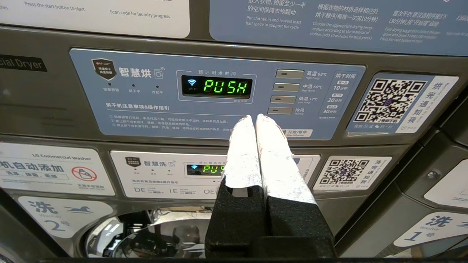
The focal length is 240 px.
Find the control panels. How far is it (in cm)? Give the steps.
Pixel: (215, 95)
Edges: (84, 91), (346, 106)
Apparent size = √((346 - 84)² + (106 - 91)²) = 262 px
Real size ≈ 28.2 cm
Distance from the camera = focal length · real size / apparent size = 240 · 28.2 / 262 = 25.8 cm
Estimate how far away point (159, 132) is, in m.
0.276
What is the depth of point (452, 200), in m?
0.398
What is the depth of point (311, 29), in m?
0.207
